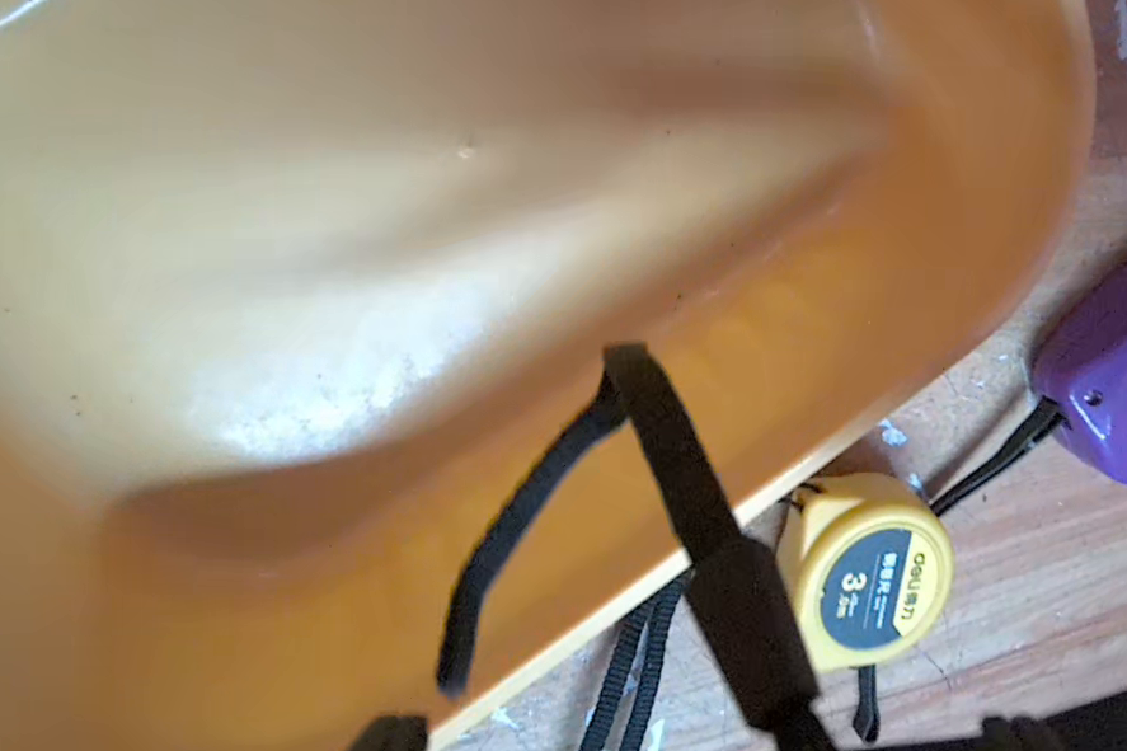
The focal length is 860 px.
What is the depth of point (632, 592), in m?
0.181
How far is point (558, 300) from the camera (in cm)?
22.3
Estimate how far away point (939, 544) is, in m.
0.267
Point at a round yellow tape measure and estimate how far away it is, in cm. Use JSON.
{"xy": [863, 545], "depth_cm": 25.9}
